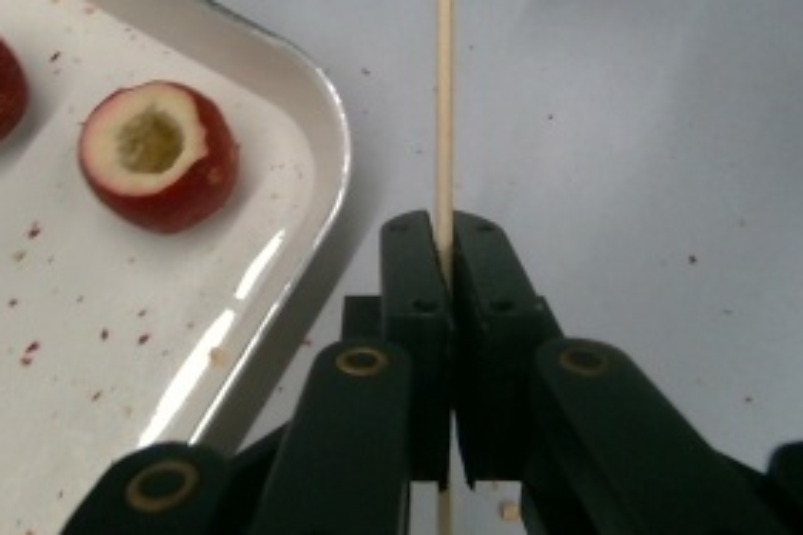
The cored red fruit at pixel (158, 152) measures 0.03 m across.
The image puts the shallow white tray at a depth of 0.13 m.
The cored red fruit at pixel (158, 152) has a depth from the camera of 0.13 m.
